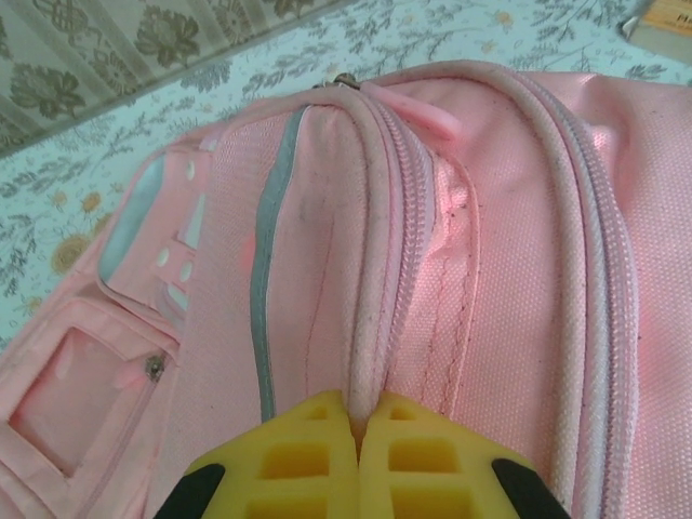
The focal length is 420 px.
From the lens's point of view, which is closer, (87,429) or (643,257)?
(643,257)

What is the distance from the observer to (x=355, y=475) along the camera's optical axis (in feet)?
0.20

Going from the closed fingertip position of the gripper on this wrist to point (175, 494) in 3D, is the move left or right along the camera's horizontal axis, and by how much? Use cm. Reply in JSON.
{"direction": "left", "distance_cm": 2.6}

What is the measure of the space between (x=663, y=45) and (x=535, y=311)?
0.40 m

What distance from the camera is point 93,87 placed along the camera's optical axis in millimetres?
459

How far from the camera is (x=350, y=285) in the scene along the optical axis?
0.297 feet

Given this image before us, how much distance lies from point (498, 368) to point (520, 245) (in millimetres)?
31

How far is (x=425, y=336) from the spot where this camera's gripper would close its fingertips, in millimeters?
24

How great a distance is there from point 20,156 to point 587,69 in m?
0.58

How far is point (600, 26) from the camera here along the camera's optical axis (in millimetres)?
391

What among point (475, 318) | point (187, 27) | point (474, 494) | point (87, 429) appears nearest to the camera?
point (474, 494)

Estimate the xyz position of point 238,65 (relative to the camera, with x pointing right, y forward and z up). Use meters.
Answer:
(-0.119, 0.447, 0.208)

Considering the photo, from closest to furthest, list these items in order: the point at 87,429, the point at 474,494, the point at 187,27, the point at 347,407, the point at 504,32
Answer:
the point at 474,494
the point at 347,407
the point at 87,429
the point at 504,32
the point at 187,27

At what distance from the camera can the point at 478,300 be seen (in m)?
0.10

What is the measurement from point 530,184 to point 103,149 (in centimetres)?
45.1

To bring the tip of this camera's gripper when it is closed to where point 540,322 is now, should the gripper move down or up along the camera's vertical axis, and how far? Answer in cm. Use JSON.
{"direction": "up", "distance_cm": 2.0}

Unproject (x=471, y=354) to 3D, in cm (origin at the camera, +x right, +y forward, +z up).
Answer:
(2.9, 10.1, -2.2)

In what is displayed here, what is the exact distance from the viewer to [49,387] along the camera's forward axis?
0.28 m

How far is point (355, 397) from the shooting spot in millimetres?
81

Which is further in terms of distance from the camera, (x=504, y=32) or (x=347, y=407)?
(x=504, y=32)

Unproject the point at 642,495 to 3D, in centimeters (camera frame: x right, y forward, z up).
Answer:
(6.2, 8.8, -5.0)

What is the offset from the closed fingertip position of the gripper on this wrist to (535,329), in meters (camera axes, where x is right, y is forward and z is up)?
(0.042, 0.004, 0.018)

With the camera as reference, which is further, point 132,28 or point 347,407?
point 132,28

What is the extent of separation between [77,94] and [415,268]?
516mm

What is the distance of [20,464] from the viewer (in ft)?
0.85

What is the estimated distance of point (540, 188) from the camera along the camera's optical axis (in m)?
0.11

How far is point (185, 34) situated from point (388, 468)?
1.665 feet
